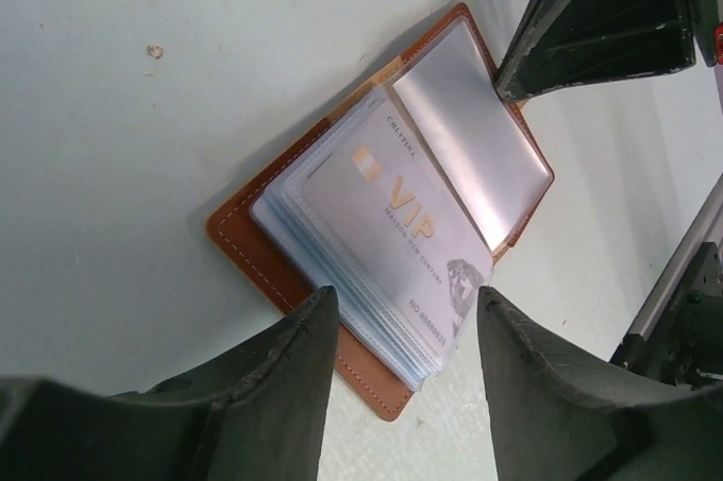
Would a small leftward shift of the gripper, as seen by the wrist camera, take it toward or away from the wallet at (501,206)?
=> Away from.
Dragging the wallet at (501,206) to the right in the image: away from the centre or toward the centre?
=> Away from the centre.
